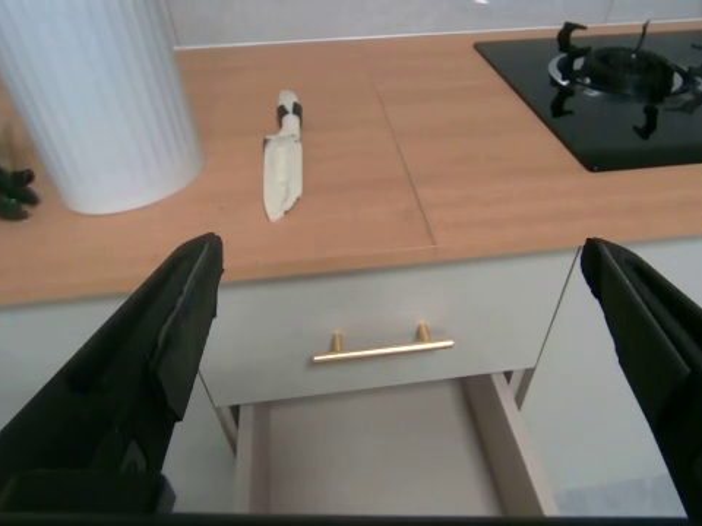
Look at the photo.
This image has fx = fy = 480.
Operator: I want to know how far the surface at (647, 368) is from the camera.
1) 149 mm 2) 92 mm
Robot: 2
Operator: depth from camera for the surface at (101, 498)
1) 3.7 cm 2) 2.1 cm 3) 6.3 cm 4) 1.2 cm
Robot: 3
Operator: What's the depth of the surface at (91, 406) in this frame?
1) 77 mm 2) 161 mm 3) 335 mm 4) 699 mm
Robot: 1
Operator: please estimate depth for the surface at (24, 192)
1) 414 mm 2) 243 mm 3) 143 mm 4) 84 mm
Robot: 1
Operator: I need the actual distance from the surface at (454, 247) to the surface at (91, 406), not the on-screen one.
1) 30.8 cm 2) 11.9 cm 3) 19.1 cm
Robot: 1
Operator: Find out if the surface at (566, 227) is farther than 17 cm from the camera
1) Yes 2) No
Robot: 1
